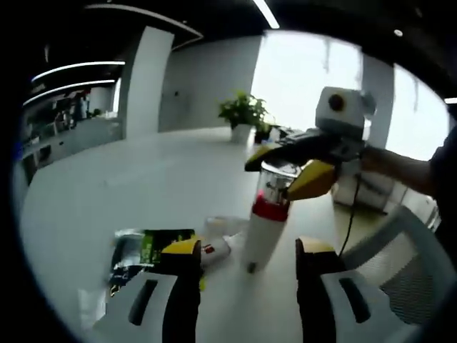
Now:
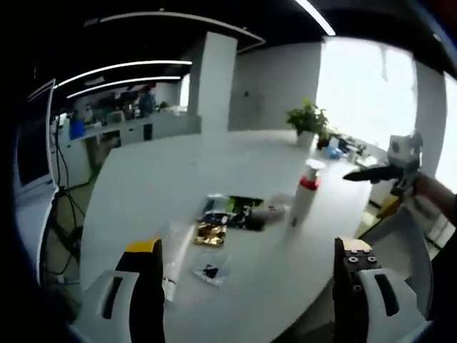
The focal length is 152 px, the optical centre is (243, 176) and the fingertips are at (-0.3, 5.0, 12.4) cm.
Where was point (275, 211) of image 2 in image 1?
[215, 251]
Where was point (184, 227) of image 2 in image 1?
[93, 298]
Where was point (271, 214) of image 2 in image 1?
[210, 258]
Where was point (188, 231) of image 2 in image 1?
[96, 307]
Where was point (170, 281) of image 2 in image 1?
out of view
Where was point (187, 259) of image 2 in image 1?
out of view
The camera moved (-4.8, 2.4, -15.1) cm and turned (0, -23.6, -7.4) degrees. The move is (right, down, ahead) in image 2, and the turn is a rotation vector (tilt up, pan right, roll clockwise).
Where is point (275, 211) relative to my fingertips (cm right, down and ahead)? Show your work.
In image 1: (215, 251)
Lens distortion: too large to triangulate
Depth ~ 34.3 cm
Right of the camera ~ 7.7 cm
Down from the camera ~ 8.2 cm
From the fingertips = (right, down, depth) - fingertips = (7.7, 8.2, 34.3) - (-0.3, 5.0, 12.4) = (8.0, 3.2, 21.9) cm
Is that point where the fingertips would close? no
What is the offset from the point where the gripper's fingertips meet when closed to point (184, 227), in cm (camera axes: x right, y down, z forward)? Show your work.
In image 1: (93, 298)
Lens distortion: too large to triangulate
Depth ~ 29.5 cm
Right of the camera ~ -12.6 cm
Down from the camera ~ 11.0 cm
From the fingertips = (right, down, depth) - fingertips = (-12.6, 11.0, 29.5) - (-0.3, 5.0, 12.4) = (-12.3, 6.0, 17.1) cm
Is that point where the fingertips would close? no
